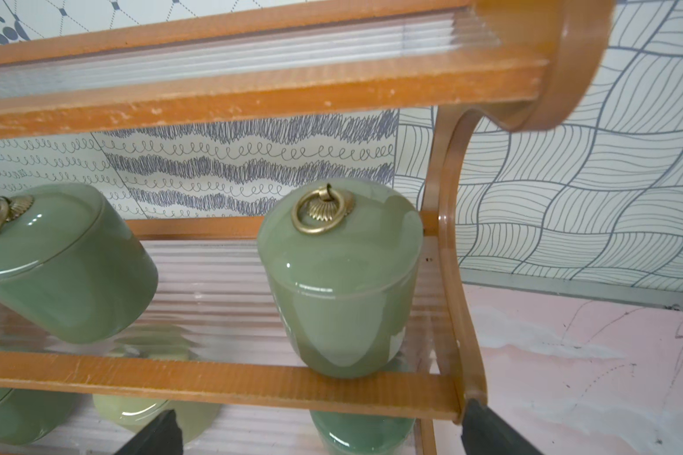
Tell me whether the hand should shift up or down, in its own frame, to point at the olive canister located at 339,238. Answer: Up.
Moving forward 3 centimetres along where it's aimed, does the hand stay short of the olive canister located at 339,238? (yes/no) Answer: Yes.
